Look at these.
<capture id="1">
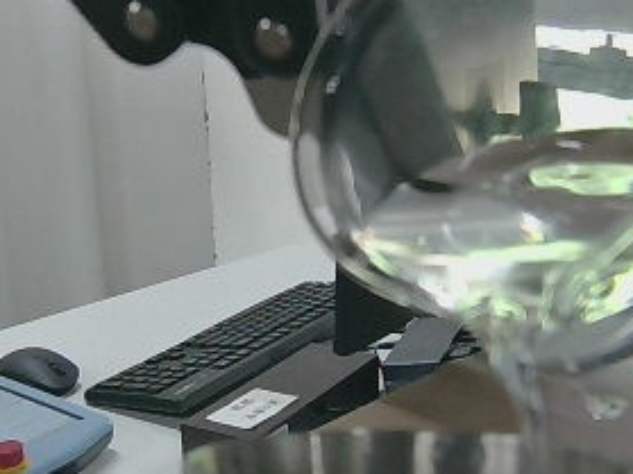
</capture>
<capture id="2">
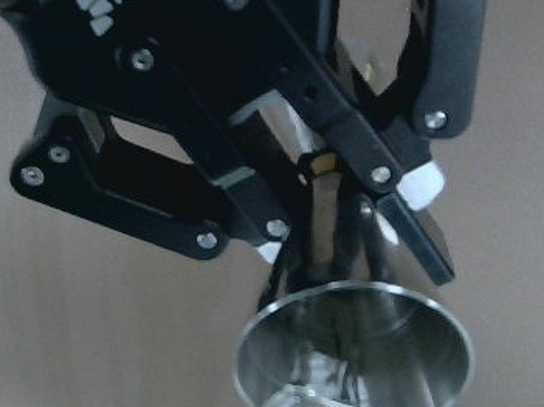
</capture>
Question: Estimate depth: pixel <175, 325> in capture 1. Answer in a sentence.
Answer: I'd estimate 139.1 cm.

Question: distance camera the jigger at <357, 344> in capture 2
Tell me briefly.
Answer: About 16.9 cm from the camera.

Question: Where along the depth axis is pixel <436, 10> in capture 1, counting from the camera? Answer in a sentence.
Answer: It's about 13.8 cm away.

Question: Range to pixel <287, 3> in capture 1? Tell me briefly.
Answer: Around 13.9 cm.

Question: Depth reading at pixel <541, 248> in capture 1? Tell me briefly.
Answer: About 13.6 cm.

